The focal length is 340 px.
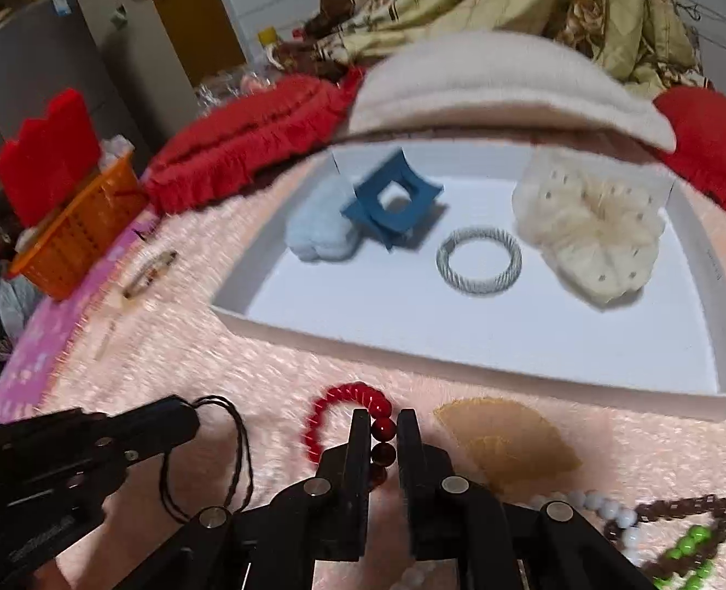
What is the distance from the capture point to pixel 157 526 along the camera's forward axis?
0.143 meters

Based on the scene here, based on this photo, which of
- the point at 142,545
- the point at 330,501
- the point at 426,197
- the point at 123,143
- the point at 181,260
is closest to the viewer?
the point at 330,501

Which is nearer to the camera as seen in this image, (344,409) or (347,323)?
(344,409)

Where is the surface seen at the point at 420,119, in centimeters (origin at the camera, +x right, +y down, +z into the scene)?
(6.4, -20.6, 35.0)

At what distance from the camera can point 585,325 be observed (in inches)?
6.42

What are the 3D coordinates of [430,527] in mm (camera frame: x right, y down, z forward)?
(15, 54, 64)

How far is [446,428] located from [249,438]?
4.34 inches

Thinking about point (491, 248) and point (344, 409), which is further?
point (491, 248)

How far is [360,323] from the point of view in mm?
205

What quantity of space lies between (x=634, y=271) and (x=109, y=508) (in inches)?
15.02

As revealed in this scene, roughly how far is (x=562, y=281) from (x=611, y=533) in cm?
15.0

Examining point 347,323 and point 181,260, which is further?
point 181,260

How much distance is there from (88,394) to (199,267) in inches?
6.90

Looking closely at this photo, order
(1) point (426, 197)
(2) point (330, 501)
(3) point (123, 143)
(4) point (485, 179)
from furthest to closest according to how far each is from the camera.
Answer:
(3) point (123, 143) → (4) point (485, 179) → (1) point (426, 197) → (2) point (330, 501)

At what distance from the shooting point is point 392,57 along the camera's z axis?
38.7 cm

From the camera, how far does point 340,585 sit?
11.0 centimetres

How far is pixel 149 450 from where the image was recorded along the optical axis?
0.114 metres

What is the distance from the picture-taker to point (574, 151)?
298 mm

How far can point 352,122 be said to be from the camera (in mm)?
375

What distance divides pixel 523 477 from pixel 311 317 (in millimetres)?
159

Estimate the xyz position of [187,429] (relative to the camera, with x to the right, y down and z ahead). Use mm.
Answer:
(-83, 60, 133)

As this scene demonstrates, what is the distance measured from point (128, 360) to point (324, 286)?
200 millimetres

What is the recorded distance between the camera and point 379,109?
0.358m
